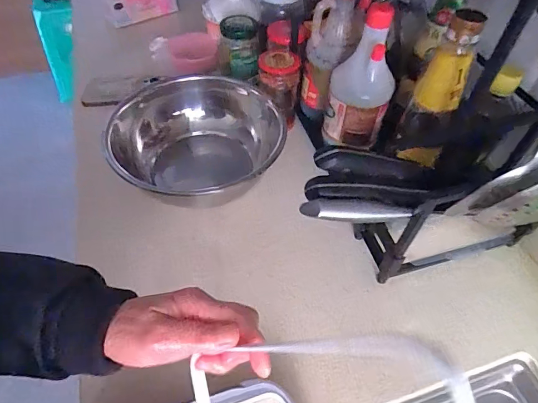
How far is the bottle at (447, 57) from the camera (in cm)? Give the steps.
Edge pixels: (466, 8), (430, 113)
Actual span ~ 12.2 cm
Span in the image = sqrt((466 - 430)**2 + (113 - 8)**2) = 111 px
Focal length ~ 380 px
Distance from the camera = focal length * actual span / span in the image = 380 * 12.2 / 111 = 41.8 cm
